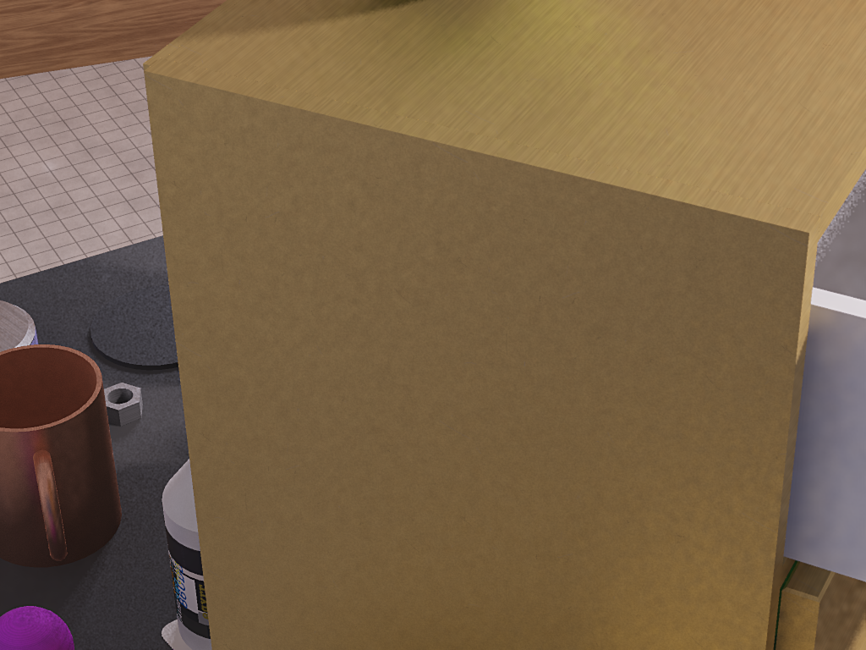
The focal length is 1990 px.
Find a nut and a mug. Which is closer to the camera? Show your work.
Nut: pixel (123, 404), depth ≈ 128.3 cm
Mug: pixel (54, 459), depth ≈ 113.5 cm
Compare the depths: 113.5 < 128.3
Answer: mug
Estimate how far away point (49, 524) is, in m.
1.113
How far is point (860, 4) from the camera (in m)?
0.626
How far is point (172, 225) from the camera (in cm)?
62.9
